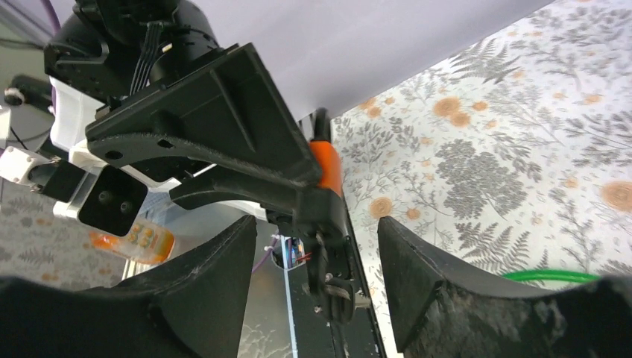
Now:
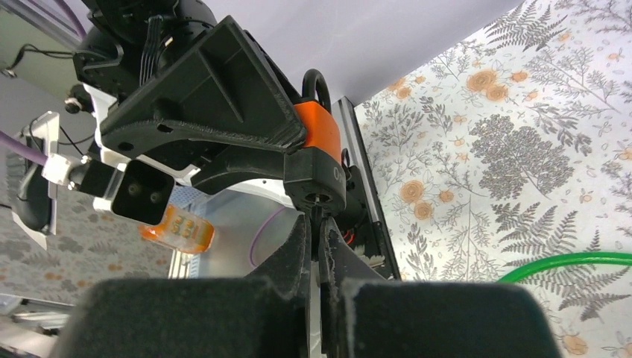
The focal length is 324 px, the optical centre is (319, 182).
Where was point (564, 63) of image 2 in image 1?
[518, 98]
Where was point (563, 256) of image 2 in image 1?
[517, 273]
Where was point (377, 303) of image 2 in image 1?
on the gripper
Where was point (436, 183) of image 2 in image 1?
[404, 200]
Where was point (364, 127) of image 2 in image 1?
[335, 143]
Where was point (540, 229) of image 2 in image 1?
[498, 247]
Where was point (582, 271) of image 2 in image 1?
[533, 286]
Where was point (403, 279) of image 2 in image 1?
[372, 293]
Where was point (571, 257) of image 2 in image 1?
[524, 274]
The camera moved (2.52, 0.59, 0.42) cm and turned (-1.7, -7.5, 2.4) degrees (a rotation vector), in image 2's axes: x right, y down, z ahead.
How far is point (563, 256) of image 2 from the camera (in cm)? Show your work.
In image 1: (517, 273)
Lens distortion: small
With the camera's turn undone = (517, 273) rotated by (1.7, 7.5, -2.4) degrees = (583, 261)
Shift in x = 583 − 563 = 20 px
Pixels from centre = 583 − 319 = 264 px
Depth = (focal length × move right − pixels from centre × move ahead) ÷ shift = (324 × 2.52 − 264 × 0.42) ÷ 20 = (816.48 − 110.88) ÷ 20 = 705.6 ÷ 20 = 35.3 cm
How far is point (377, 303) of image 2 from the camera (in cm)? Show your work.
In image 1: it moves with the camera, so can't triangulate
Depth ≈ 3.2 cm
